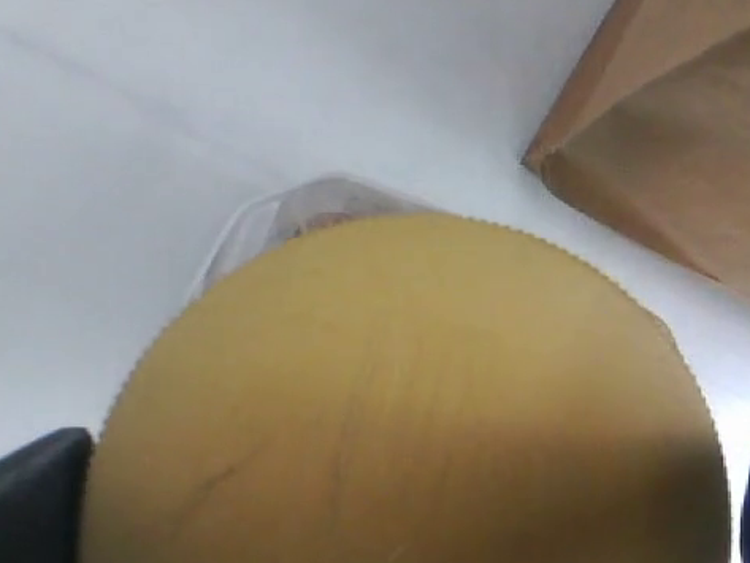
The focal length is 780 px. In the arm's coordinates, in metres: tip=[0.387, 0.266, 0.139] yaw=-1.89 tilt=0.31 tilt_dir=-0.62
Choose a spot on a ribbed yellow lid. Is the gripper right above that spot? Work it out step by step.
Ribbed yellow lid: pixel (406, 484)
Spot straight below the gripper: (422, 527)
Offset right in the picture ~ -0.003 m
Offset up in the picture ~ 0.009 m
Picture right, in the arm's axes = (cos(yaw), sin(yaw)) = (cos(-1.89), sin(-1.89)) = (-0.314, -0.949)
Picture up, in the arm's axes = (-sin(yaw), cos(yaw)) = (0.949, -0.314)
Move = offset right * picture right + offset up * picture up = -0.003 * (-0.314, -0.949) + 0.009 * (0.949, -0.314) = (0.009, 0.000) m
Target = tip + move = (0.387, 0.266) + (0.009, 0.000) = (0.396, 0.266) m
Length of the move = sqrt(0.009**2 + 0.000**2) = 0.009 m
Lined up (within 0.02 m)? 0.009 < 0.02, so yes
